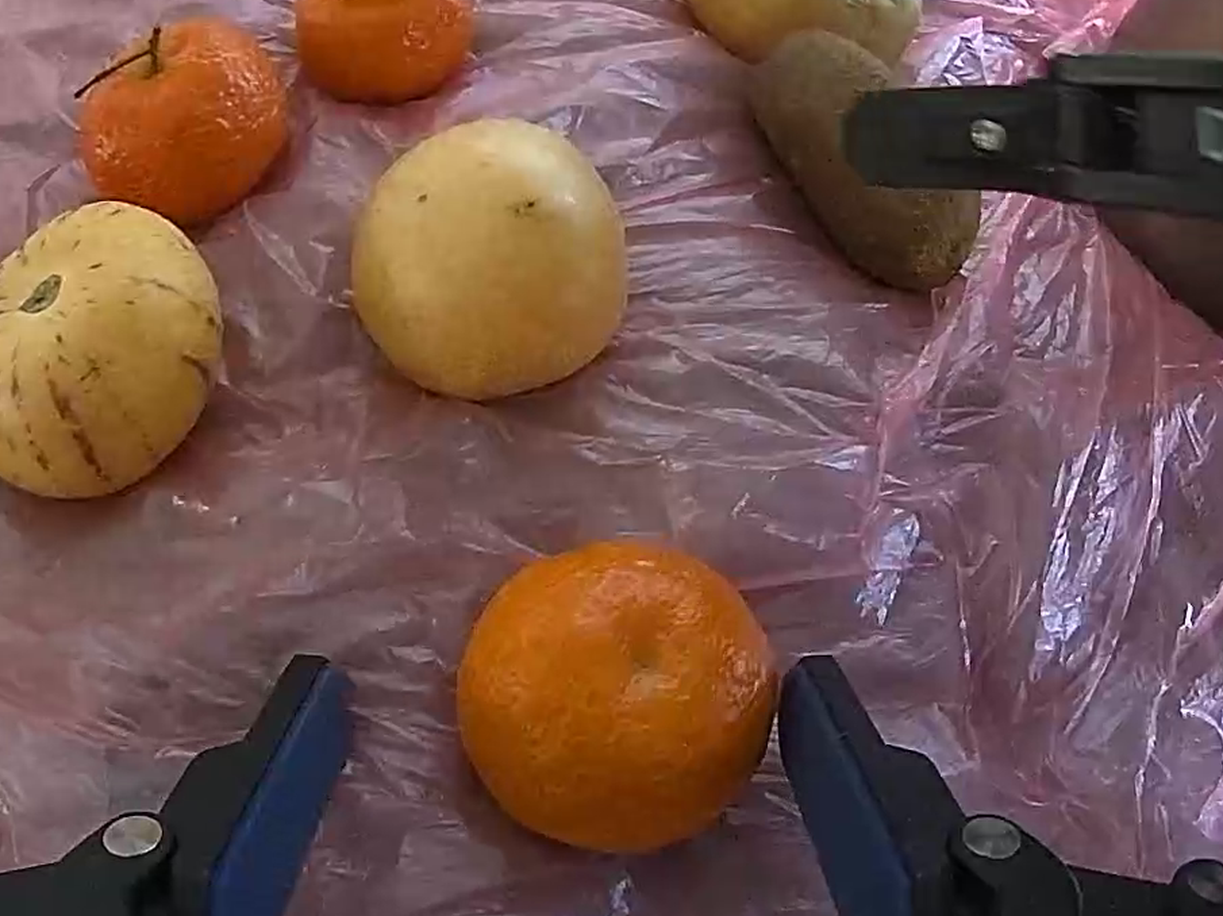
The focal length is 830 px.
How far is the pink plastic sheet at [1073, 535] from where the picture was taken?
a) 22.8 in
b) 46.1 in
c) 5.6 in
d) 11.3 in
c
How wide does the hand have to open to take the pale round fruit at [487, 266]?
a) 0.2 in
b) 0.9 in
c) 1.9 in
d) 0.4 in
c
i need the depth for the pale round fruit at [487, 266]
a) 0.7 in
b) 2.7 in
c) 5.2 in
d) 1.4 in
c
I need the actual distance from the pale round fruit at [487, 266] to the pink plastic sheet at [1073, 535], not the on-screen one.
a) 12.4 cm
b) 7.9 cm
a
